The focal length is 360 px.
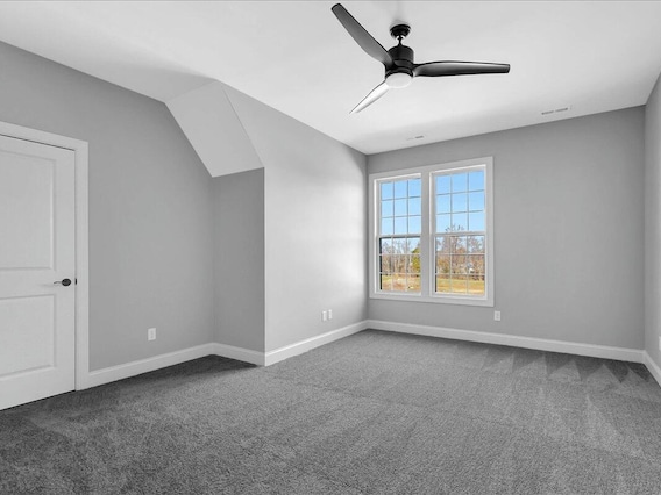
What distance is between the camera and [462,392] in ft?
10.2

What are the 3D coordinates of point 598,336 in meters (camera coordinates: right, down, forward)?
(3.07, 1.02, 4.08)

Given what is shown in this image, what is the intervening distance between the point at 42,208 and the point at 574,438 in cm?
431

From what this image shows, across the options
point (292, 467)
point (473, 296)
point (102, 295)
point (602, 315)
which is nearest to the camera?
point (292, 467)

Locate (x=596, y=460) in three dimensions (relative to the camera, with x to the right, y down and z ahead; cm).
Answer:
(153, 123, 205)

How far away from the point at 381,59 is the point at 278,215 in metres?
2.14

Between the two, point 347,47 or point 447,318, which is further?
point 447,318

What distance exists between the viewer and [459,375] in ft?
11.6

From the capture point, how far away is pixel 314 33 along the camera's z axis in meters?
2.70

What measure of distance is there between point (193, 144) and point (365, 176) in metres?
2.69

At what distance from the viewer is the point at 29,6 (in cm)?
248

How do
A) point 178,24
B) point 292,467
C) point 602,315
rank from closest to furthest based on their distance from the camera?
point 292,467
point 178,24
point 602,315

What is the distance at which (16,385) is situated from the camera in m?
2.92

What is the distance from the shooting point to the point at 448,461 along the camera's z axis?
207cm

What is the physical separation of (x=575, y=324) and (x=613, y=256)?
0.89 metres

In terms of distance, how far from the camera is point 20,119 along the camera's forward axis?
2.99m

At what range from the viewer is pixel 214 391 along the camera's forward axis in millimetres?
3232

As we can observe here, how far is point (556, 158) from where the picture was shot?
435cm

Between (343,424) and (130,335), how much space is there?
92.5 inches

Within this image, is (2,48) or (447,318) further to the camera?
(447,318)

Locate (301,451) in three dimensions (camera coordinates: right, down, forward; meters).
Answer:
(-0.17, 1.24, 2.22)

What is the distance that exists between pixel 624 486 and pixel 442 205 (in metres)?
3.90

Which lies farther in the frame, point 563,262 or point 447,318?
point 447,318
